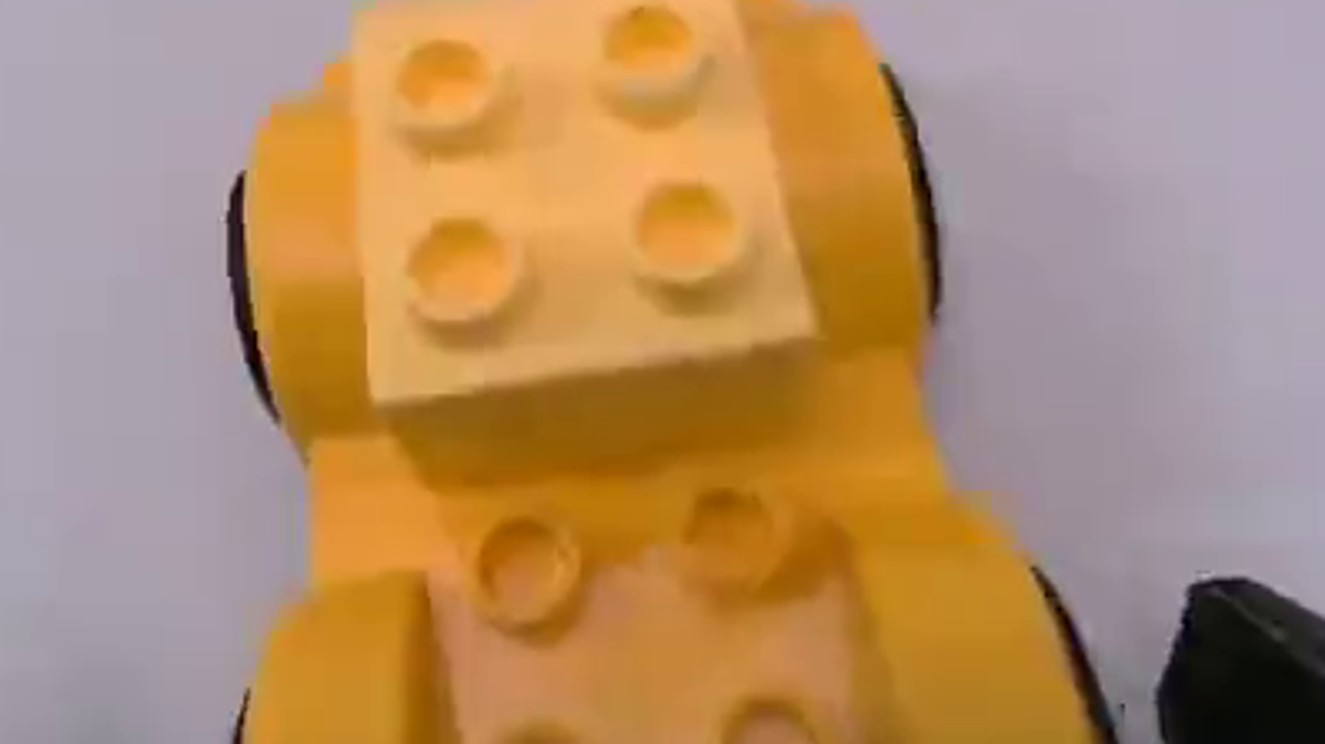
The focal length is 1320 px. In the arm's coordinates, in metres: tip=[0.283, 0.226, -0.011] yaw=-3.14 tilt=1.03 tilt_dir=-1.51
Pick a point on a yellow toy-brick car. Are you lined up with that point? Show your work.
Yellow toy-brick car: at (659, 672)
Where the gripper would land, going straight down: (551, 667)
Offset right in the image: about 0.007 m
Offset up in the image: about 0.000 m
Image right, in the arm's axes = (cos(yaw), sin(yaw)) = (cos(-3.14), sin(-3.14)) = (-1.000, -0.002)
Image up, in the arm's axes = (-sin(yaw), cos(yaw)) = (0.002, -1.000)
Move = offset right * image right + offset up * image up = 0.007 * (-1.000, -0.002) + 0.000 * (0.002, -1.000) = (-0.007, 0.000) m
Goal = tip + move = (0.283, 0.226) + (-0.007, 0.000) = (0.276, 0.226) m
Length of the move = sqrt((-0.007)^2 + 0.000^2) = 0.007 m
Lined up (within 0.02 m)? 0.007 < 0.02, so yes
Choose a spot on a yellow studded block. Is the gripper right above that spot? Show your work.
Yellow studded block: at (572, 185)
Where the gripper would land, going straight down: (551, 667)
Offset right in the image: about 0.003 m
Offset up in the image: about 0.031 m
Image right, in the arm's axes = (cos(yaw), sin(yaw)) = (cos(-3.14), sin(-3.14)) = (-1.000, -0.002)
Image up, in the arm's axes = (-sin(yaw), cos(yaw)) = (0.002, -1.000)
Move = offset right * image right + offset up * image up = 0.003 * (-1.000, -0.002) + 0.031 * (0.002, -1.000) = (-0.003, -0.031) m
Goal = tip + move = (0.283, 0.226) + (-0.003, -0.031) = (0.280, 0.195) m
Length of the move = sqrt((-0.003)^2 + (-0.031)^2) = 0.031 m
Lined up (within 0.02 m)? 0.031 >= 0.02, so no
